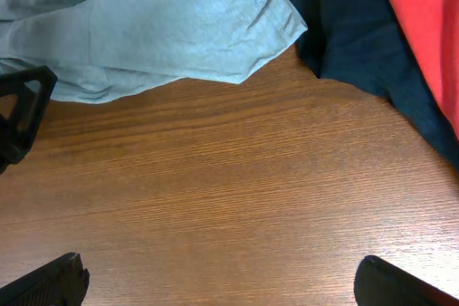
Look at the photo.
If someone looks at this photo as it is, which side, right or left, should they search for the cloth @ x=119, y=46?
Left.

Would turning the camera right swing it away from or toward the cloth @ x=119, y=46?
Away from.

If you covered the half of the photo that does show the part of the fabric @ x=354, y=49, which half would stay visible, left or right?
Left.

